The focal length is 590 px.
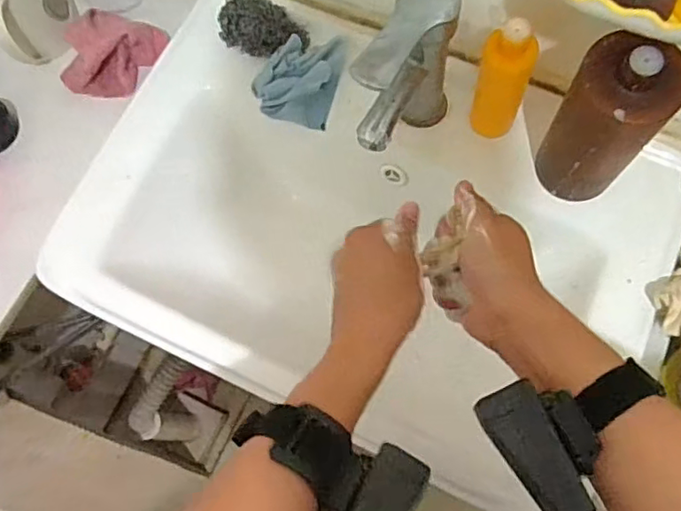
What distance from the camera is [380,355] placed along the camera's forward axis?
35.0cm

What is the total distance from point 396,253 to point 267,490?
15.8 centimetres

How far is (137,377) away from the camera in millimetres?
1250

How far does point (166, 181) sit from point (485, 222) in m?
0.318

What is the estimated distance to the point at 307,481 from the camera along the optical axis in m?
0.299

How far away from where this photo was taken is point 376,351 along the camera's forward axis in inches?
13.79

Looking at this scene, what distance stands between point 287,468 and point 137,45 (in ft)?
1.423

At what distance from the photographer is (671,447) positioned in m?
0.271

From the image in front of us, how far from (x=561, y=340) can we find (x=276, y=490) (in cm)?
17.0

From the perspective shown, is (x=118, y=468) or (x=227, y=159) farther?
(x=118, y=468)

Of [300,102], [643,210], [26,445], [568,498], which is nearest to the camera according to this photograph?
[568,498]

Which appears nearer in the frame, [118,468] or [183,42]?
[183,42]

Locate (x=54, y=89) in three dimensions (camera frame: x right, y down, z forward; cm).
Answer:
(-28.4, -16.5, 59.7)

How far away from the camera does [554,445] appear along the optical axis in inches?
11.18

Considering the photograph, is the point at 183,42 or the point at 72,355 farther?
the point at 72,355

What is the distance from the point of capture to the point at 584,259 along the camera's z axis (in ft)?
1.628

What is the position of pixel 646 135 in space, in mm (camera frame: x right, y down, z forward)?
(208, -82, 395)

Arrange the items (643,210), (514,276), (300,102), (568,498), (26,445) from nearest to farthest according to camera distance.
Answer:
(568,498) → (514,276) → (643,210) → (300,102) → (26,445)

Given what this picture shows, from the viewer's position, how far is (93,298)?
1.654 feet

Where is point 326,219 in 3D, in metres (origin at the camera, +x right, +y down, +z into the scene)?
(-0.013, -0.036, 0.583)

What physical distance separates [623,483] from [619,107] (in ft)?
0.738

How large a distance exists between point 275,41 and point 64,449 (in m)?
0.632

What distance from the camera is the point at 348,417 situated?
1.069 feet
